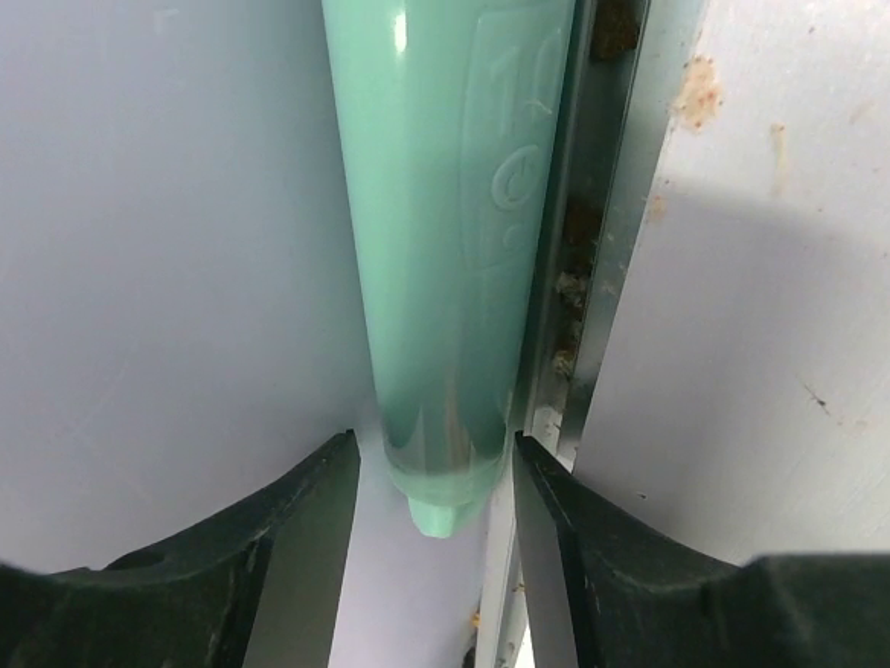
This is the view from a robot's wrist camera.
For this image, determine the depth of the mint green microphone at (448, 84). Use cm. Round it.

8

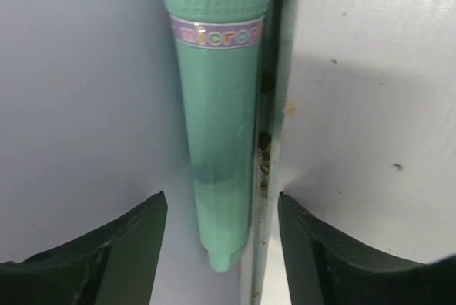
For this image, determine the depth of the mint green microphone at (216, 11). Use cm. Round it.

10

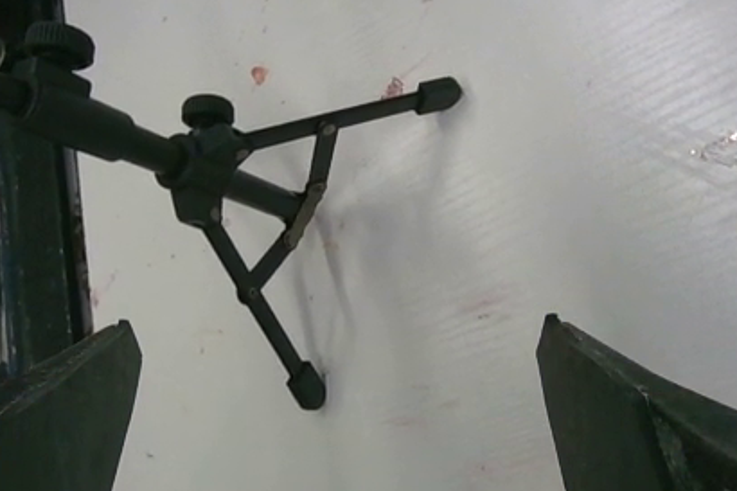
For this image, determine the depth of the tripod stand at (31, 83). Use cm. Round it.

22

